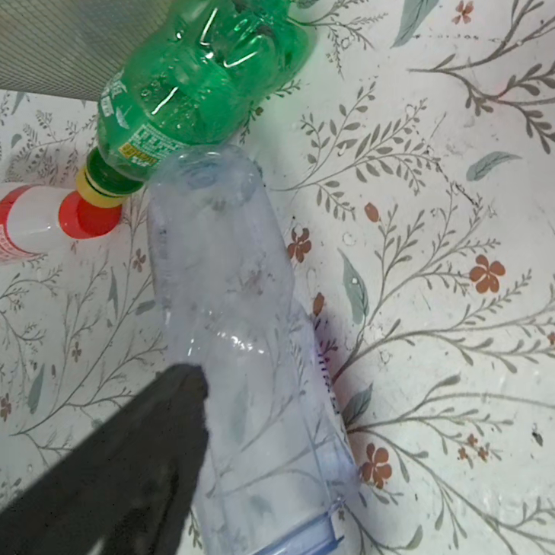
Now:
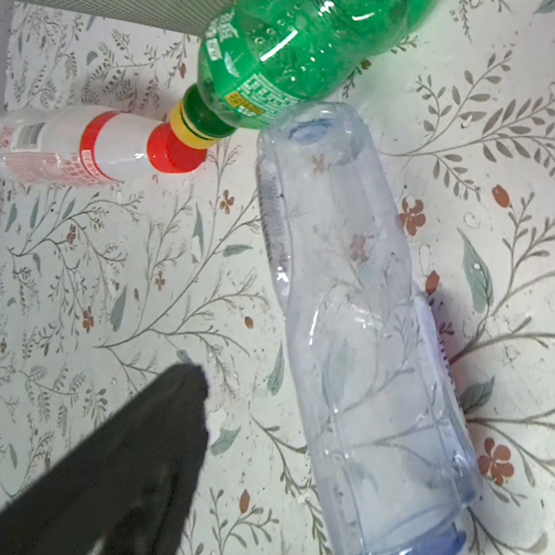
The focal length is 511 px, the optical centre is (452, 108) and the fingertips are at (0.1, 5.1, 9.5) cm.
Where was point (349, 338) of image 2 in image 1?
[249, 373]
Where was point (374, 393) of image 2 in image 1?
[271, 423]
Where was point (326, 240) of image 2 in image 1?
[225, 281]
